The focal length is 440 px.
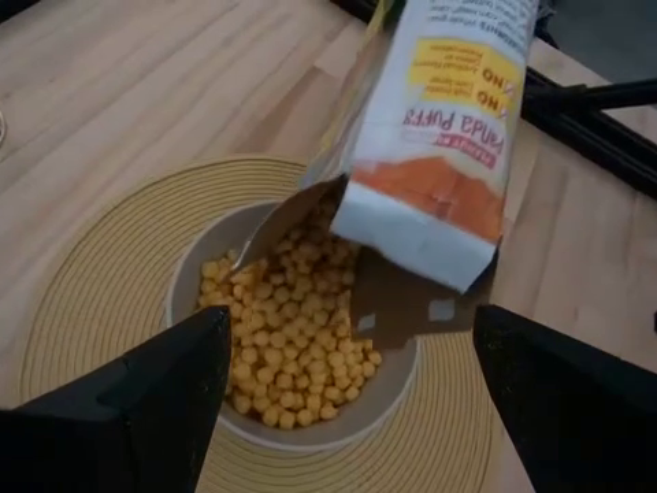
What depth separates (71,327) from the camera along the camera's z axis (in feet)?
1.007

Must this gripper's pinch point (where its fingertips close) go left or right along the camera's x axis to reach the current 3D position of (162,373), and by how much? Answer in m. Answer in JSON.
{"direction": "left", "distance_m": 0.034}

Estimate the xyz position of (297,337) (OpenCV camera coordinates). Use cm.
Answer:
(-2.0, 6.0, 29.0)

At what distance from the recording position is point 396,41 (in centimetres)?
16.4

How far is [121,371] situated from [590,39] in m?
3.083

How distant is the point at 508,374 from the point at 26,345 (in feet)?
1.044

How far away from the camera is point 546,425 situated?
8.0cm

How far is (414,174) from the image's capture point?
142mm

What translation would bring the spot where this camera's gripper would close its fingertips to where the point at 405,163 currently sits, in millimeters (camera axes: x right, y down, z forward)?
(17, -47, 34)

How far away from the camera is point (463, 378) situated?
1.238 feet

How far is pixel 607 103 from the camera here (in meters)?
0.510

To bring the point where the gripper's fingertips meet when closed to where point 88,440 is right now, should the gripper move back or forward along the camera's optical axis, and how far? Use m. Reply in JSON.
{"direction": "back", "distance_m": 0.060}

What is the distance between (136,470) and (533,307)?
1.439ft

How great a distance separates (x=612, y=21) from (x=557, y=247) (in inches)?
115.18

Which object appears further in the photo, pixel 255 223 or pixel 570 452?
pixel 255 223

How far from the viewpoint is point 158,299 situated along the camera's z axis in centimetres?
33.3

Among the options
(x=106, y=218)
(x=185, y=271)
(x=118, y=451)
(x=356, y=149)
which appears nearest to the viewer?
(x=118, y=451)

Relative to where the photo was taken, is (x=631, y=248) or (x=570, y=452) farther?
(x=631, y=248)

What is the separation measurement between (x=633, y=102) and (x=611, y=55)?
8.153 ft

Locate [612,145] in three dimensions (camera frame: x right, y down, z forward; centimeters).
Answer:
(36.4, -12.9, 57.1)

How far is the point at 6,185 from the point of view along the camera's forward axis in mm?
339

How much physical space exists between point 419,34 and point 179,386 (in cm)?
14.6

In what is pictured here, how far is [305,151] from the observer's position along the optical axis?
1.447 ft

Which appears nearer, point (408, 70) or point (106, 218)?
point (408, 70)

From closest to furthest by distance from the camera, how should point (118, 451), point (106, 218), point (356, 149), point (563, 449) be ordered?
point (118, 451), point (563, 449), point (356, 149), point (106, 218)

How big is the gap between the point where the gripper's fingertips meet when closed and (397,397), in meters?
0.193

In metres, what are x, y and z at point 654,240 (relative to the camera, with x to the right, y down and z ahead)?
(0.392, -0.007, 0.535)
